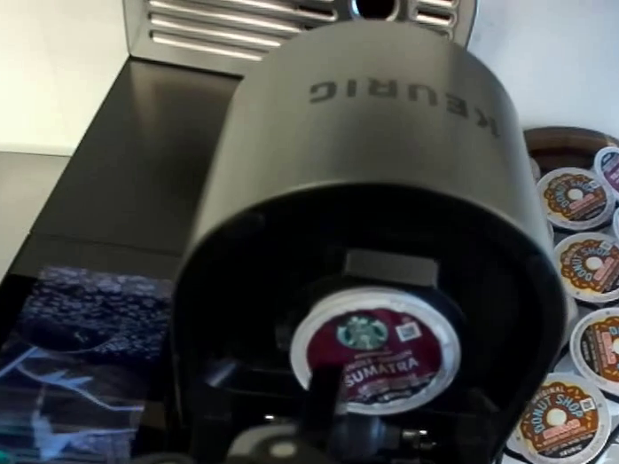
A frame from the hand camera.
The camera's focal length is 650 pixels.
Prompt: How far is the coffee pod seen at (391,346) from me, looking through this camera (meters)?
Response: The camera is 0.190 meters from the coffee pod seen at (391,346).

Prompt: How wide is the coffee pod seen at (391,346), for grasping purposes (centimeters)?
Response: 5.0 centimeters or so.

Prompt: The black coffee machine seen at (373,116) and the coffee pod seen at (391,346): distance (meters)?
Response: roughly 0.064 meters

